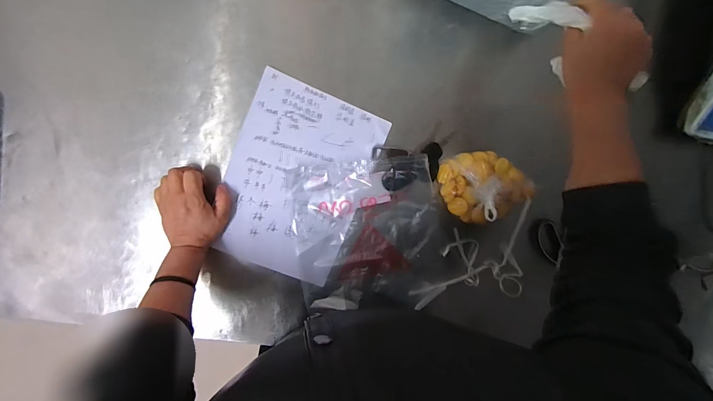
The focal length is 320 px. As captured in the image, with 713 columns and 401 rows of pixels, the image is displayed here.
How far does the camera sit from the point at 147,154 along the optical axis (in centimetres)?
44.2

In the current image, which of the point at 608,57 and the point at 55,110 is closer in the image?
the point at 608,57

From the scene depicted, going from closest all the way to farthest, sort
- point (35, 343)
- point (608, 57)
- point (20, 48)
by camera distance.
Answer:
point (608, 57)
point (20, 48)
point (35, 343)

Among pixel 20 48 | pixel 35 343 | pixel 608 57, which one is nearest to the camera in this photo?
pixel 608 57

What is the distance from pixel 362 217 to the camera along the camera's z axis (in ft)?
1.57

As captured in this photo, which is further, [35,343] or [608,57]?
[35,343]

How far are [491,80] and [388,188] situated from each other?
0.26 m

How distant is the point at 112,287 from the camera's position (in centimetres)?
45.7

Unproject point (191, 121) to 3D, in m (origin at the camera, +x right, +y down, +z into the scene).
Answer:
(-0.232, -0.110, 0.442)

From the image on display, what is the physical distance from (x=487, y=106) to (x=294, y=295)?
45.1 cm

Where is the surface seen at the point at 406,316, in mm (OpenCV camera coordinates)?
(79, 183, 498)

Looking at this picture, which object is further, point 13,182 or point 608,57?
point 13,182

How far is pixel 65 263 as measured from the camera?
1.474 feet

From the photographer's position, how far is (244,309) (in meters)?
0.48

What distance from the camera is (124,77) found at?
42.6 cm

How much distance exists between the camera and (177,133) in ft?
1.45

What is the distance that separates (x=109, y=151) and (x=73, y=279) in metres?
0.19

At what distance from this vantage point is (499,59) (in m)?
0.51

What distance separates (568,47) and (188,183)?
48.2 cm

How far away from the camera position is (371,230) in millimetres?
483

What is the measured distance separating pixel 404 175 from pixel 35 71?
51.9cm

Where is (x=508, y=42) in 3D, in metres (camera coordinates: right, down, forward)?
(0.237, -0.246, 0.490)

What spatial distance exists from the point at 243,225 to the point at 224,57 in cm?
24.3
